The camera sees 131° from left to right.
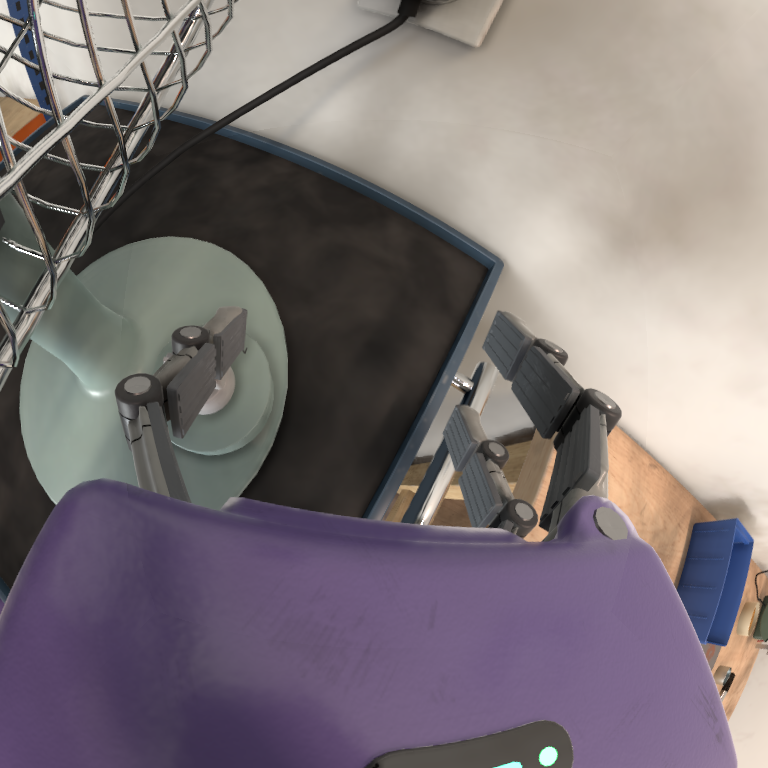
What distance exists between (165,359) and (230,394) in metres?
0.04

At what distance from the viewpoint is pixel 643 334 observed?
0.24 meters

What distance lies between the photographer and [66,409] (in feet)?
0.43

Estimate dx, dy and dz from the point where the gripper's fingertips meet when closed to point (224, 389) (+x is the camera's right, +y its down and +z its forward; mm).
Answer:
(-64, 12, -2)

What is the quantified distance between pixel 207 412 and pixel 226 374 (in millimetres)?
24

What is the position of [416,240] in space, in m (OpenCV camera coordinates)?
(0.027, -0.119, 0.261)

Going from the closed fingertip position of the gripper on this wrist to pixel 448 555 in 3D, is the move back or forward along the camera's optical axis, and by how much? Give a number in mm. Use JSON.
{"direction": "back", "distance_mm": 114}

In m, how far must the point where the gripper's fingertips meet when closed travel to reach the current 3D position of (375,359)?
0.07

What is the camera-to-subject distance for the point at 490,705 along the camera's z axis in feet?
0.06

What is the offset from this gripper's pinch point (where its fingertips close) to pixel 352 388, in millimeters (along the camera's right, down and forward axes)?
(-10, 12, 66)

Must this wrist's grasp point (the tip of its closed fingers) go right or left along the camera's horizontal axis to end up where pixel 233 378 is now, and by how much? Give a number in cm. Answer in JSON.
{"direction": "left", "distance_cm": 6.4}

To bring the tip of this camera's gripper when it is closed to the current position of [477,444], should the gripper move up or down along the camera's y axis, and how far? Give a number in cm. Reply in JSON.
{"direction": "down", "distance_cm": 3.7}

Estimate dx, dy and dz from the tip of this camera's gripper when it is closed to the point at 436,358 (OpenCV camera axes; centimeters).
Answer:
(4.7, -0.8, 8.6)

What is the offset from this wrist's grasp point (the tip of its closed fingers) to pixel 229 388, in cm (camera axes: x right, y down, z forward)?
(-6.4, 1.2, 0.4)

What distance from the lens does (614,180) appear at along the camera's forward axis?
0.15m

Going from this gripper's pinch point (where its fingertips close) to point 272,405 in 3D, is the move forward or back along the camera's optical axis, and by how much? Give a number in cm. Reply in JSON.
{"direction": "forward", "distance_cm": 3.5}

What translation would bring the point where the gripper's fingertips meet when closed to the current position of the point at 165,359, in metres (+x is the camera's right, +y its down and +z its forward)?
(-0.087, -0.001, -0.019)

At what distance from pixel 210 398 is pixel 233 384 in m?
0.02

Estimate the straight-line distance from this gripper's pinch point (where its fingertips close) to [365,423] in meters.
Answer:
0.07

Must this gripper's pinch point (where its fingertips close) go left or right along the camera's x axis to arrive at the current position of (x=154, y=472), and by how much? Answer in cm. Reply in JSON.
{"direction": "left", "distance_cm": 4.0}
